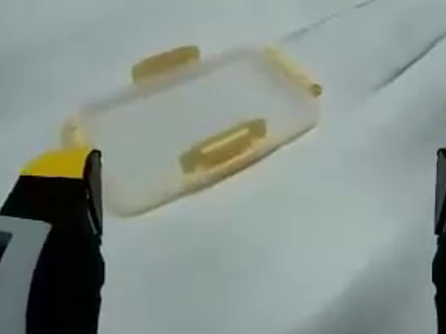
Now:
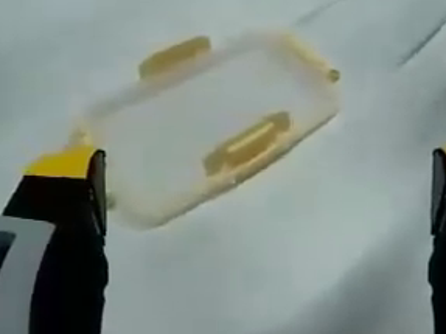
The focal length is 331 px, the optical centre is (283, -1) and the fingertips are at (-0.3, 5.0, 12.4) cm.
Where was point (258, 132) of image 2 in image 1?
[232, 136]
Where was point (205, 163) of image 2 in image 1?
[182, 162]
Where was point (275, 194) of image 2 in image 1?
[247, 196]
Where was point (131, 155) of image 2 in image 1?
[118, 151]
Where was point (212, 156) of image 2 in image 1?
[187, 155]
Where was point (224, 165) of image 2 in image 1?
[199, 165]
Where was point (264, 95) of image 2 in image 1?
[246, 103]
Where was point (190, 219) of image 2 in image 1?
[167, 213]
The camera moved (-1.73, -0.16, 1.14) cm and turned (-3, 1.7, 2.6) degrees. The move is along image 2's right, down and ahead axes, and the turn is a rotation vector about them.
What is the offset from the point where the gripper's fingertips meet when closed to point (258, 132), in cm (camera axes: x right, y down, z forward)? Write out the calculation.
In image 1: (232, 136)
Lens distortion: noticeable, but triangulation still works here
Corrected for the turn = (232, 136) rotated by (3, -1.7, -2.6) degrees = (229, 119)
Disparity in x = 229 - 258 = -29 px
Pixels from centre = 229 - 283 = -54 px
Depth = (focal length · move right - pixels from centre · move ahead) / disparity = (331 · (-1.73) - (-54) · 1.14) / (-29) = (-572.63 - (-61.56)) / (-29) = -511.07 / (-29) = 17.6 cm
Right of the camera ≈ -1.4 cm
Down from the camera ≈ 7.6 cm
Offset = (right, down, depth) - fingertips = (-1.4, 7.6, 17.6) - (-0.3, 5.0, 12.4) = (-1.1, 2.6, 5.2) cm
Between the fingers? no
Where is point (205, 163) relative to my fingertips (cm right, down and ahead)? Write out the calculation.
In image 1: (182, 162)
Lens distortion: too large to triangulate
Depth ≈ 16.1 cm
Right of the camera ≈ -4.2 cm
Down from the camera ≈ 9.0 cm
Offset = (right, down, depth) - fingertips = (-4.2, 9.0, 16.1) - (-0.3, 5.0, 12.4) = (-3.9, 4.0, 3.7) cm
Between the fingers? no
